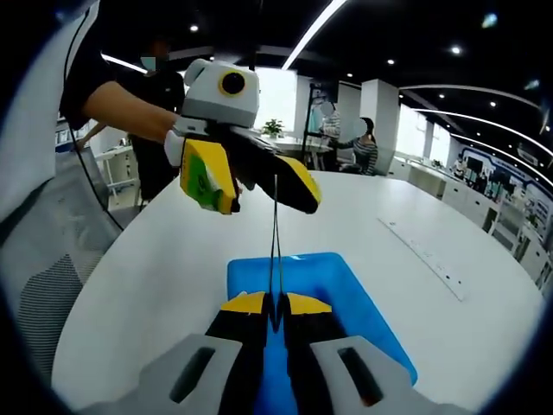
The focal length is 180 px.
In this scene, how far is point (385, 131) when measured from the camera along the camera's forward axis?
3.426 meters

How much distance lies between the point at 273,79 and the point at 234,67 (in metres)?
4.587

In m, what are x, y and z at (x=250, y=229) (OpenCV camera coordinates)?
(-0.050, 0.032, 0.325)

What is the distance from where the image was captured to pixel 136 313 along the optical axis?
0.135m

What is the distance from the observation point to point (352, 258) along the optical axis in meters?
0.269

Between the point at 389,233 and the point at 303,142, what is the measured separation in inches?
66.65

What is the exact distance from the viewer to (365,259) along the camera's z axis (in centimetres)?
26.5

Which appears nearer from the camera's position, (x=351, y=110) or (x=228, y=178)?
(x=228, y=178)

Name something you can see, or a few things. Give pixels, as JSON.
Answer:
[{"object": "thin metal tweezers", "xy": [275, 234]}]

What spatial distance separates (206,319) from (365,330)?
0.158 metres

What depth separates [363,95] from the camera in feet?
11.498

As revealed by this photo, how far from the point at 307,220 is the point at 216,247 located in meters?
0.194

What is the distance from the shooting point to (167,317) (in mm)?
145

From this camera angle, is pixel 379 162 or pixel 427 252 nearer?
pixel 427 252

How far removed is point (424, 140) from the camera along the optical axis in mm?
4002

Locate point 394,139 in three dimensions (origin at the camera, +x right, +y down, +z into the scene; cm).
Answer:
(282.7, -174.6, 352.8)

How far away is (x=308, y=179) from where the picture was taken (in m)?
0.119

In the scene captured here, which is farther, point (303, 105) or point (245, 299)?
point (303, 105)
